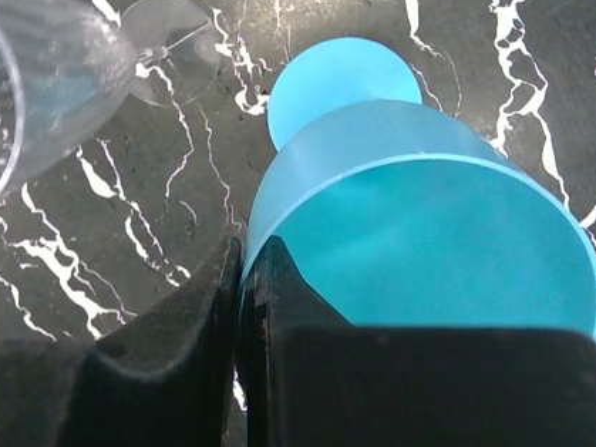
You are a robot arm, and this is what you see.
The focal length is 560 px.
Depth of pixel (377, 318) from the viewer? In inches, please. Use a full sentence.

The distance between the lens and pixel (377, 318) is 7.0 inches.

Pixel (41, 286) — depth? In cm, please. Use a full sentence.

The z-distance from the camera to pixel (41, 286) is 34.0 centimetres.

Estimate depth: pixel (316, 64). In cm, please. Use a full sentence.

The depth of pixel (316, 64) is 25.8 centimetres.

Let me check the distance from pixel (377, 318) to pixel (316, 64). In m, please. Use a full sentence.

The actual distance between pixel (377, 318) and pixel (316, 64) is close to 0.131 metres.

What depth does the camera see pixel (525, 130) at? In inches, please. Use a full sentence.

Measured from the camera, pixel (525, 130) is 11.9 inches away.

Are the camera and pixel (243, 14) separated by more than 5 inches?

yes

